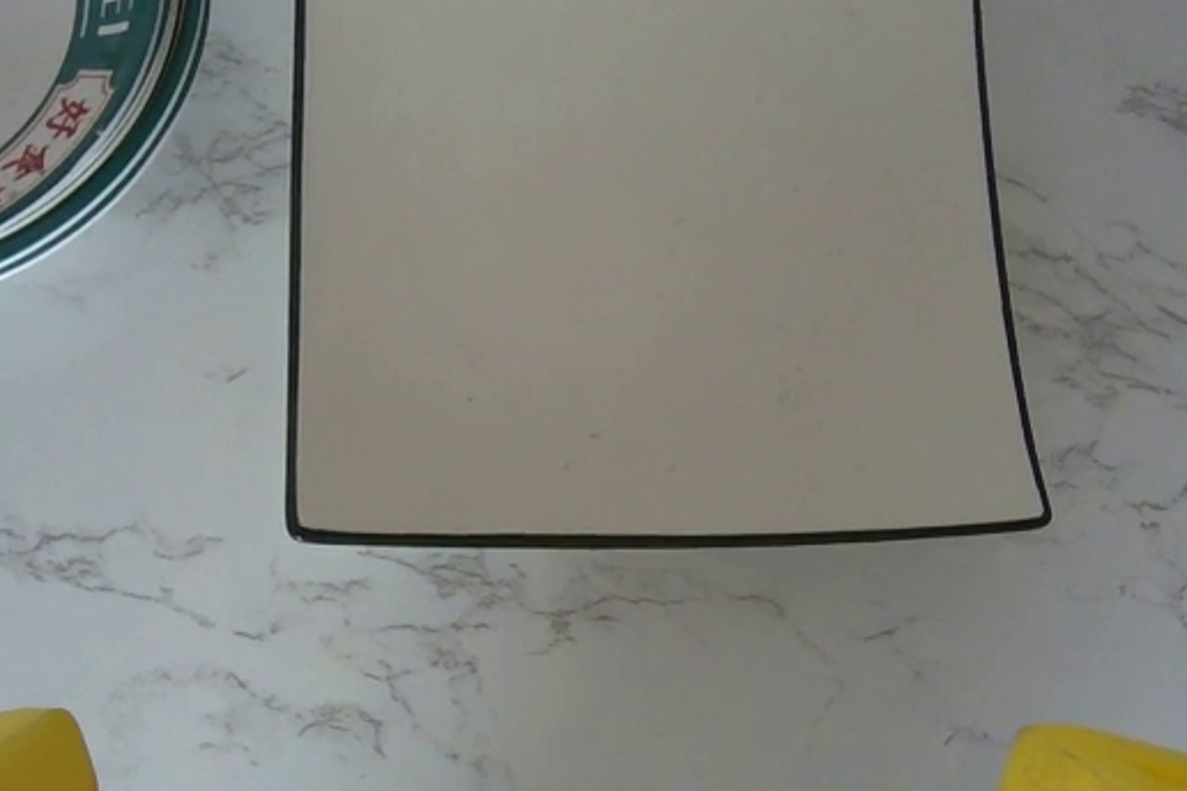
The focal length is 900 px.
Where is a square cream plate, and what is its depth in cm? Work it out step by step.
Position in the image: (649, 277)
Endpoints: (295, 241), (997, 241)
Size in pixels = 997 − 295 = 702 px
True size ≈ 21.5 cm
Distance from the camera = focal length × true size / size in pixels = 900 × 21.5 / 702 = 27.6 cm
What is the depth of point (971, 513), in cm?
25.8
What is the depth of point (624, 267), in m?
0.27
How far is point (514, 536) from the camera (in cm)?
24.7
